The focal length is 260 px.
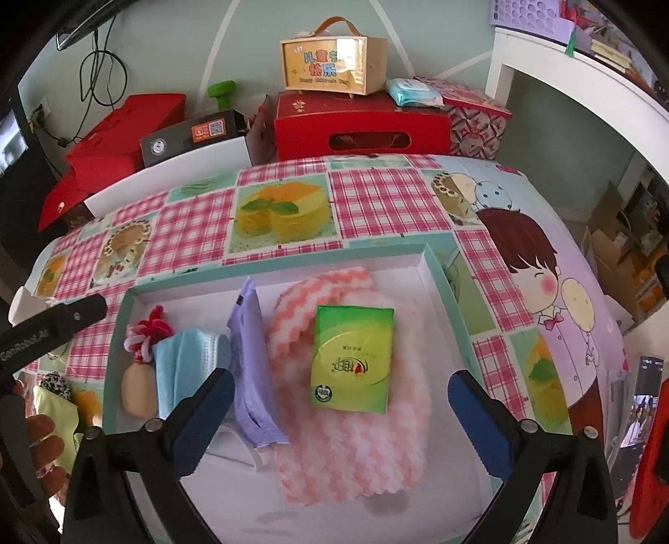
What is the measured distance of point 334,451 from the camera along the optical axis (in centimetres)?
14.7

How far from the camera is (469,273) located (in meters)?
0.23

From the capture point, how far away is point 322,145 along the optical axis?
395mm

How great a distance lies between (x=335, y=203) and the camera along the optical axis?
28.3 cm

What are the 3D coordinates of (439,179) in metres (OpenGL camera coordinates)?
(0.137, 0.158, -0.308)

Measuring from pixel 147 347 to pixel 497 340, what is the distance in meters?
0.30

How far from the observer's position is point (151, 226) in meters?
0.28

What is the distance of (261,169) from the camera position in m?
0.33

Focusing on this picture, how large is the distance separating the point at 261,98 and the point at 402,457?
75.0cm

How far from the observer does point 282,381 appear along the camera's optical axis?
0.15 metres

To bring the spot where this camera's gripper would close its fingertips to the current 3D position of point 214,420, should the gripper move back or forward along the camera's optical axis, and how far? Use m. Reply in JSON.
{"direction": "back", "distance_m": 0.049}

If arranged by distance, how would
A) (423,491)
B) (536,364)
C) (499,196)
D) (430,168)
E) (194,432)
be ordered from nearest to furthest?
1. (194,432)
2. (423,491)
3. (536,364)
4. (499,196)
5. (430,168)

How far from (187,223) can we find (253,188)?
0.10 meters

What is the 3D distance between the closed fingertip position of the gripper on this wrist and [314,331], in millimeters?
39

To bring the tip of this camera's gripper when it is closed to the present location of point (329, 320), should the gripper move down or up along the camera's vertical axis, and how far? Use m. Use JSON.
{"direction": "up", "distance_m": 0.021}

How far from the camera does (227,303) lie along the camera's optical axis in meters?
0.21

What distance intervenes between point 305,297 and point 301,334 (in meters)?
0.03

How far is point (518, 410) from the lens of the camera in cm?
15.6

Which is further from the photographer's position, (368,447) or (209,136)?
(209,136)

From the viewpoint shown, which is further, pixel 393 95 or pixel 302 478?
pixel 393 95

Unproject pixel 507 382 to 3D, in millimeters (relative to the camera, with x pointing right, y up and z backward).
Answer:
(139, -72, -170)

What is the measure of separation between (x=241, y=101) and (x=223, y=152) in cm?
31.6

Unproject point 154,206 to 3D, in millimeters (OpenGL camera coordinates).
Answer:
(-285, 136, -303)

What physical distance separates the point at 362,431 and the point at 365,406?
0.082 feet

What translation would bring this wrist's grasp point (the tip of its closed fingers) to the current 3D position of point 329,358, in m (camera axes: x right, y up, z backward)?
(-0.007, -0.001, -0.020)

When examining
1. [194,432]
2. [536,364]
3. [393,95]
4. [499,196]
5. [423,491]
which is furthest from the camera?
[393,95]
